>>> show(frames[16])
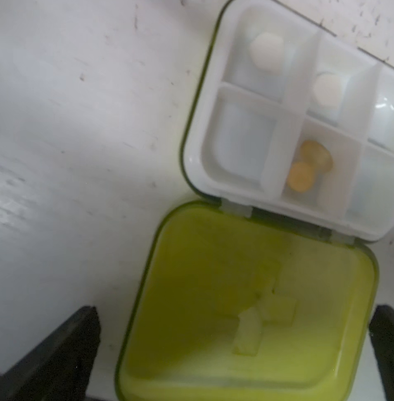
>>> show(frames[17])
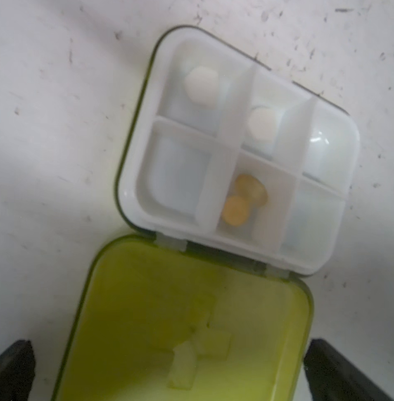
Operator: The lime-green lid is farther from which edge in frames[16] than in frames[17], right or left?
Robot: left
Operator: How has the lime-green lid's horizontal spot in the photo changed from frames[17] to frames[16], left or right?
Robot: right
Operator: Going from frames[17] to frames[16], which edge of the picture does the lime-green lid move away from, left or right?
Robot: left
